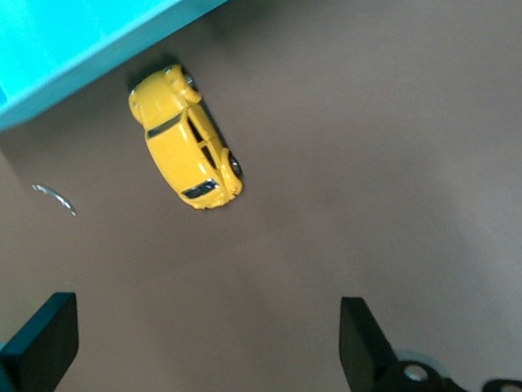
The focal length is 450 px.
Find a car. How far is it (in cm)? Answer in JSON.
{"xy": [191, 156], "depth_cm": 30.7}
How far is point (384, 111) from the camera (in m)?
0.304
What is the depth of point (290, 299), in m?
0.355
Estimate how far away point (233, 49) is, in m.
0.318
